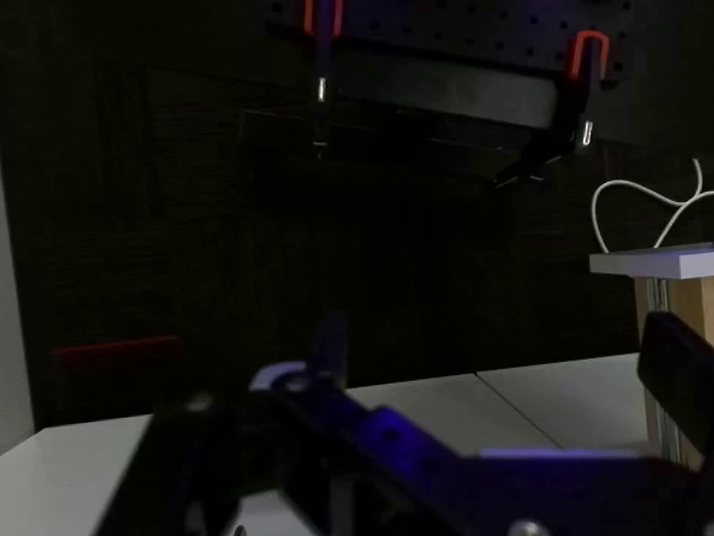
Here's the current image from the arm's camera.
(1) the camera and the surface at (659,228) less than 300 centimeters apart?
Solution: Yep.
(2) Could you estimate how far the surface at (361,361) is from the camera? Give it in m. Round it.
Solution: ~1.12 meters.
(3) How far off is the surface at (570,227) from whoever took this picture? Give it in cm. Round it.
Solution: ~115 centimeters.
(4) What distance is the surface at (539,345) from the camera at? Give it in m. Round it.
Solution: ~1.14 meters.
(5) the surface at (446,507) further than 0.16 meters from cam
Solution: Nope.
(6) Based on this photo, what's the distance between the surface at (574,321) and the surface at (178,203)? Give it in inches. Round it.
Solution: ~34 inches.
